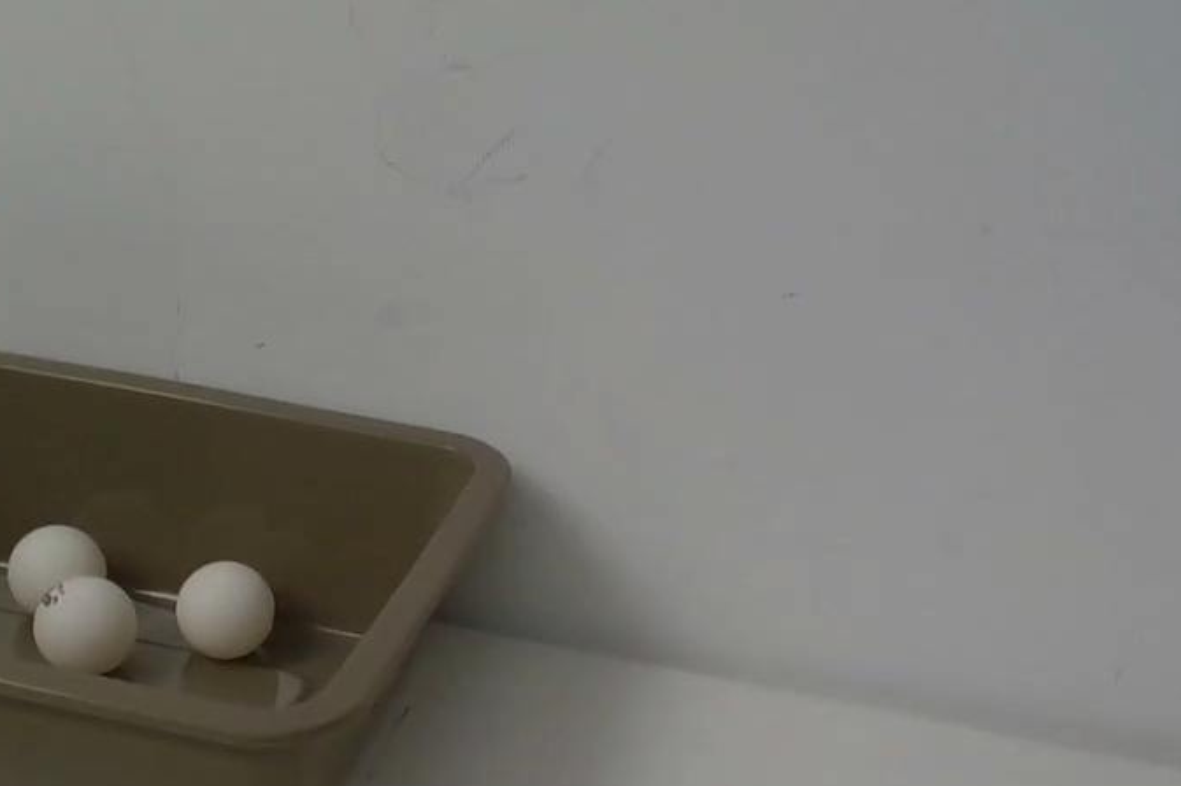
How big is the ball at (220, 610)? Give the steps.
Actual size: about 4.0 cm
Edges: (176, 610), (274, 610)
Apparent size = 274 - 176 = 98 px
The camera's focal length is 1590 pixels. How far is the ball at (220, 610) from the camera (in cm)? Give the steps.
Depth = focal length * actual size / apparent size = 1590 * 4.0 / 98 = 64.9 cm
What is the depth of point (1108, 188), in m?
0.55
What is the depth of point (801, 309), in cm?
60.2
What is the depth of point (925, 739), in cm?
65.0
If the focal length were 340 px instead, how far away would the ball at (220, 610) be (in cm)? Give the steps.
Depth = focal length * actual size / apparent size = 340 * 4.0 / 98 = 13.9 cm
